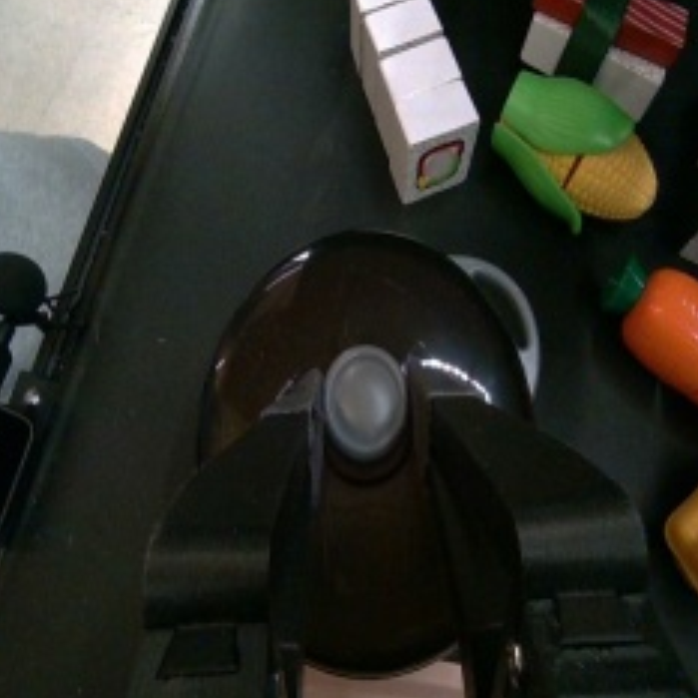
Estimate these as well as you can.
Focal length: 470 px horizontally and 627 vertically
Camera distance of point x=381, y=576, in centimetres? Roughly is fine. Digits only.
16
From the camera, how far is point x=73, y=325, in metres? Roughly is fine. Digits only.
0.27
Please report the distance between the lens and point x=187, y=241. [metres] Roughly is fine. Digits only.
0.29
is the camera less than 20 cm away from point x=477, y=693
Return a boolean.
true
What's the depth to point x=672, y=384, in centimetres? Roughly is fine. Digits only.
25
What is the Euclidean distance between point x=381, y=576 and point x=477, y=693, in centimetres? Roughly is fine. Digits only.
6
